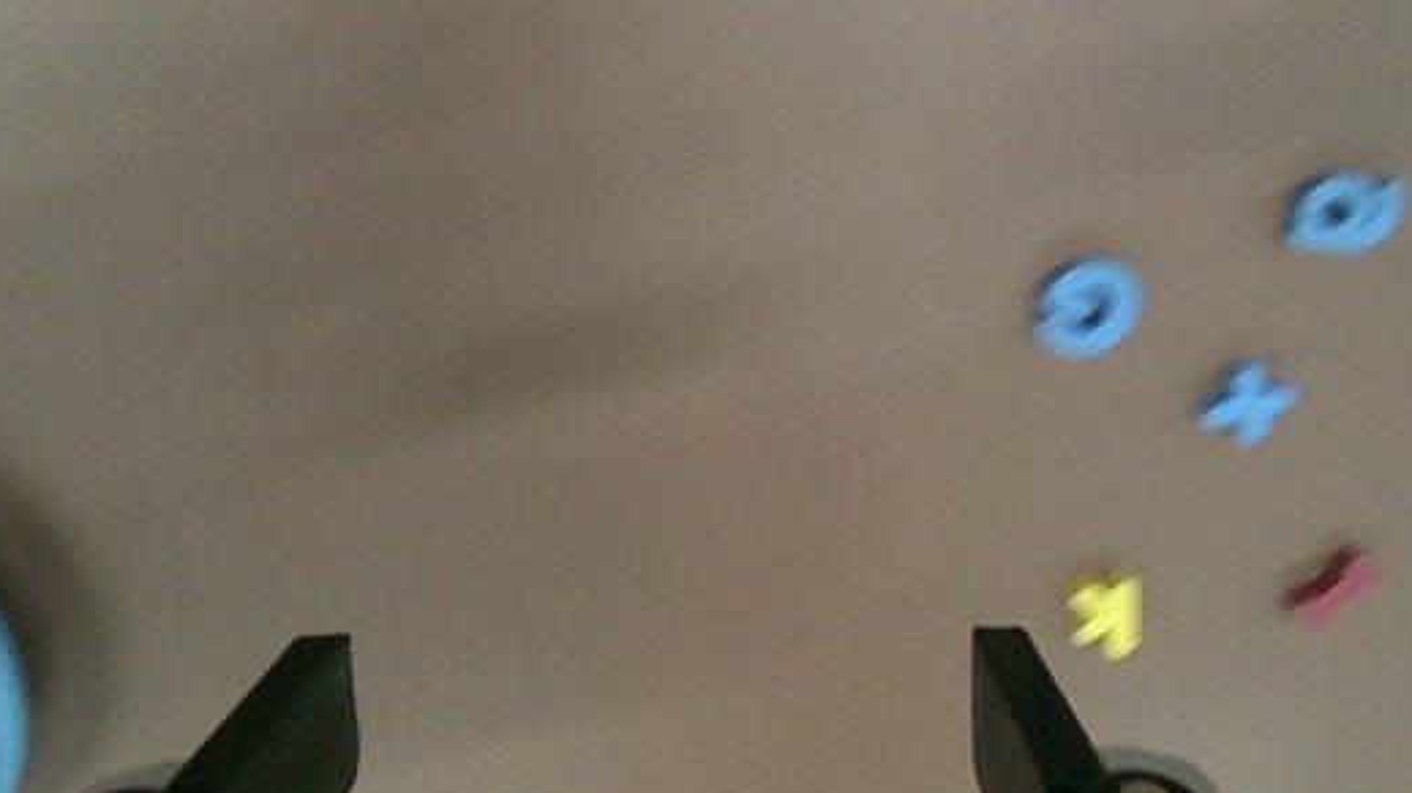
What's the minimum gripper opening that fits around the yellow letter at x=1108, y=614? Just about 0.025 meters.
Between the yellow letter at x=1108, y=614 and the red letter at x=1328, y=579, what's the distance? About 0.087 meters apart.
